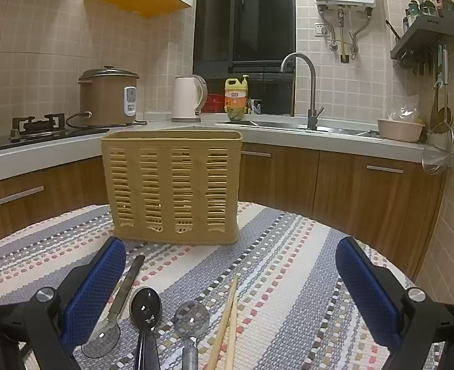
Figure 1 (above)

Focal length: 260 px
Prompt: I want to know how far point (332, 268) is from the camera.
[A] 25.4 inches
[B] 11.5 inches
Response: B

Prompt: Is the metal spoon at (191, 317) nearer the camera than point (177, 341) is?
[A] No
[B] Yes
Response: A

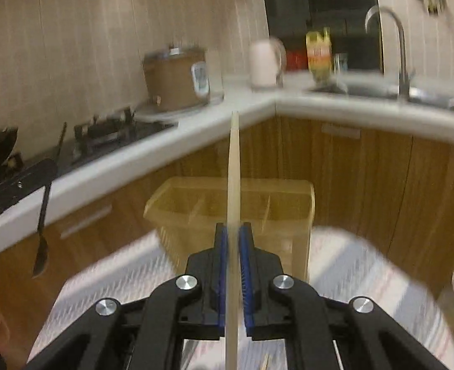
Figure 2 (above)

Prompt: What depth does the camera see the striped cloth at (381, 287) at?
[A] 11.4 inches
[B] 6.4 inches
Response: A

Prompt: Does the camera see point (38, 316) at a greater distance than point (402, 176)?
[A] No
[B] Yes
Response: A

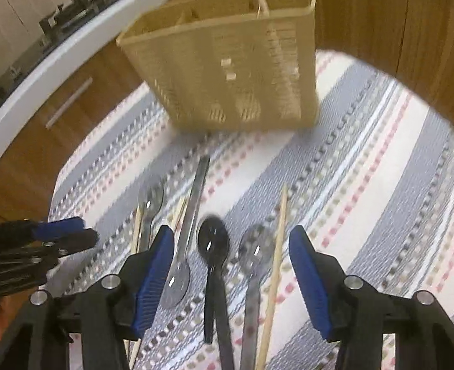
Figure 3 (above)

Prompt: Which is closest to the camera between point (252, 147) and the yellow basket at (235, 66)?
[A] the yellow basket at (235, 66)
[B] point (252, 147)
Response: A

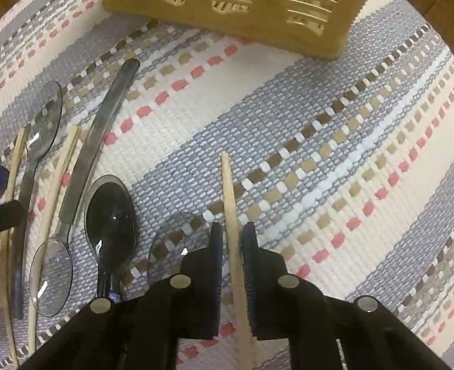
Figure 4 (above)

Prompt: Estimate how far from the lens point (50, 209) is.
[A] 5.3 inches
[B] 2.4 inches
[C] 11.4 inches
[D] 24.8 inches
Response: A

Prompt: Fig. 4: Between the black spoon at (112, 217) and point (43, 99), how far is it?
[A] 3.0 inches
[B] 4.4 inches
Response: B

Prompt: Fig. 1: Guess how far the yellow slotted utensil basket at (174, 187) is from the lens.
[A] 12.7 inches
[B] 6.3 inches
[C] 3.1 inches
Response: A

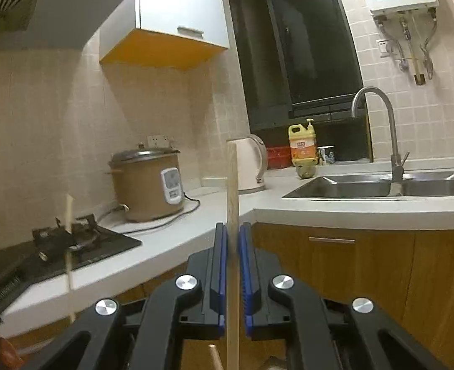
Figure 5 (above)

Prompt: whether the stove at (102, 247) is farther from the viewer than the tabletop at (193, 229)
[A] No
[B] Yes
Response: A

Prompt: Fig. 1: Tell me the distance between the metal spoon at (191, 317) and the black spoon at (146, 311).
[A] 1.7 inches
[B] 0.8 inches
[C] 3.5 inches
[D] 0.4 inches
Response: A

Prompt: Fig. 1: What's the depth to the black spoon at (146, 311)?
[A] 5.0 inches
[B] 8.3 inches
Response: B

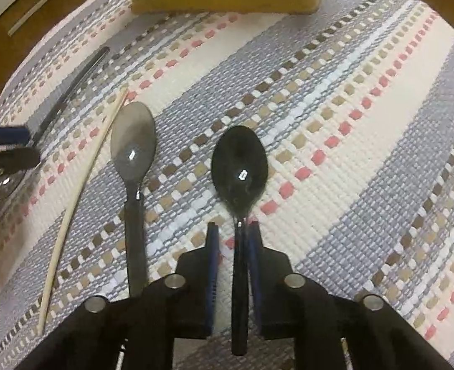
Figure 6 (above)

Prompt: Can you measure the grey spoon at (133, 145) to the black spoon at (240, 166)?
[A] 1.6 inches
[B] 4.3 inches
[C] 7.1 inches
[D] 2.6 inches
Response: D

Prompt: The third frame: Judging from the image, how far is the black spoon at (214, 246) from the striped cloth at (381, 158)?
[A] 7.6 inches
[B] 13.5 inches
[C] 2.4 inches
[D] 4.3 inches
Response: A

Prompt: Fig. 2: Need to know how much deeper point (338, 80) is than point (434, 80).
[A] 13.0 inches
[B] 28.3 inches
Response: A

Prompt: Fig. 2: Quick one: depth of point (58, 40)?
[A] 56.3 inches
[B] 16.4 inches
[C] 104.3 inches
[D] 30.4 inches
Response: D

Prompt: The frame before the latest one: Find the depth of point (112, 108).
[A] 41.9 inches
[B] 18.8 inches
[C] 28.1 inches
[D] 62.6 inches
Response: A

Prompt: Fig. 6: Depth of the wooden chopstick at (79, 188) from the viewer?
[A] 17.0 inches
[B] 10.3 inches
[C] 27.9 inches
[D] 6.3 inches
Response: D

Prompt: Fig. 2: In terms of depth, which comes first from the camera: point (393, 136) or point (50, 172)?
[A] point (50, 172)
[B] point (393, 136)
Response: A

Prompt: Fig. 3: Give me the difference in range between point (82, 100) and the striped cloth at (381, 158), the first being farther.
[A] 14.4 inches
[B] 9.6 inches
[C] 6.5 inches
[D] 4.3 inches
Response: B

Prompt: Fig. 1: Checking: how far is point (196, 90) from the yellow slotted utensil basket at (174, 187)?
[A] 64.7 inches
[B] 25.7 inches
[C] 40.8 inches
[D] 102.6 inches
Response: C

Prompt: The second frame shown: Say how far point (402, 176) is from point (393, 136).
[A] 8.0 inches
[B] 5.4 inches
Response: B

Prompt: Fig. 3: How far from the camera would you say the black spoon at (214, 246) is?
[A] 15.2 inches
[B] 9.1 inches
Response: B

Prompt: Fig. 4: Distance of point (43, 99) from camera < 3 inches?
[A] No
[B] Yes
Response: A

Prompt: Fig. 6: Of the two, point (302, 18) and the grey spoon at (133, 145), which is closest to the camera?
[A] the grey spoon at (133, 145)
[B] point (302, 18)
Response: A

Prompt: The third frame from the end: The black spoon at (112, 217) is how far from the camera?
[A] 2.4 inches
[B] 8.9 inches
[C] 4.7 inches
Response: C

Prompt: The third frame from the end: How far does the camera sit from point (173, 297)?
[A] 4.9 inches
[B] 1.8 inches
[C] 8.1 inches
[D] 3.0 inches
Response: D

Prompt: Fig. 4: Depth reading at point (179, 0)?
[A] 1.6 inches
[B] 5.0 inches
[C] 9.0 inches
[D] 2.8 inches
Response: B

